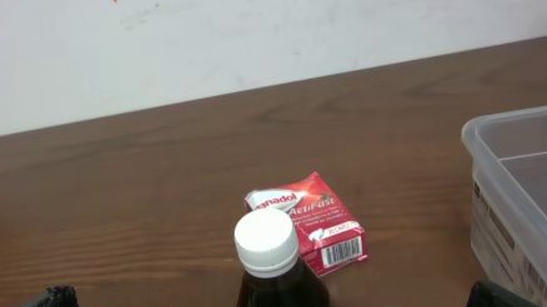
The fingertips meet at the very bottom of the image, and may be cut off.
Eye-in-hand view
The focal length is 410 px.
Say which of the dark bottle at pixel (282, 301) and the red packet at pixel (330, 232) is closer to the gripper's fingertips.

The dark bottle.

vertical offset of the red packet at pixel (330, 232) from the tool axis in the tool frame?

10.4 cm down.

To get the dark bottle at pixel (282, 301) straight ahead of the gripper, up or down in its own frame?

Down.

